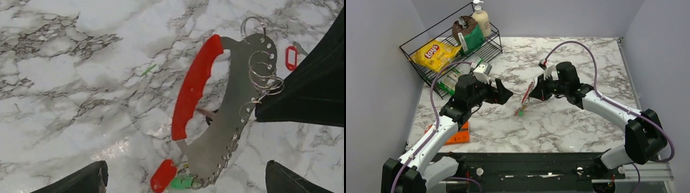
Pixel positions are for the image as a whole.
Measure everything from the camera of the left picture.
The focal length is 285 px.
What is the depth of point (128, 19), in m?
0.38
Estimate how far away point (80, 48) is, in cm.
33.9
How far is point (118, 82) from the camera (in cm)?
34.9
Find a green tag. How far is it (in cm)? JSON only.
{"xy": [182, 183], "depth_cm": 31.9}
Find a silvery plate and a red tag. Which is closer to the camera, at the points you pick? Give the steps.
Silvery plate: at (231, 125), depth ≈ 24.6 cm
Red tag: at (164, 176), depth ≈ 32.8 cm
Compare the depths: 24.6 < 32.8
Answer: silvery plate
